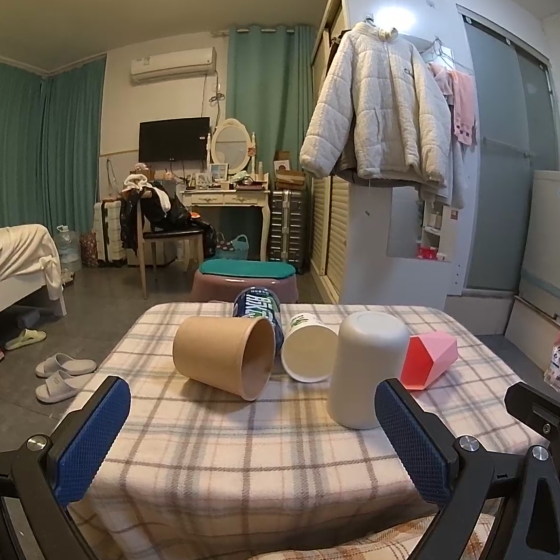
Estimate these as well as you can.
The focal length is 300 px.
true width of the brown paper cup located at (226,353) = 3 inches
the brown paper cup located at (226,353) span = 5 inches
the white plastic cup located at (372,340) depth = 9 inches
